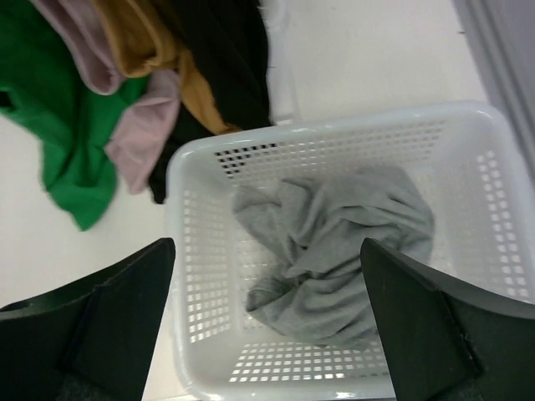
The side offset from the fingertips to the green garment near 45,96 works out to 25.8 cm left.
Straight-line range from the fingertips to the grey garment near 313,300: 20.6 cm.
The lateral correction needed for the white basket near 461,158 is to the right.
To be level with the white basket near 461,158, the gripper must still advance 19.1 cm.
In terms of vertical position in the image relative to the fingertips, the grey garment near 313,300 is further down.
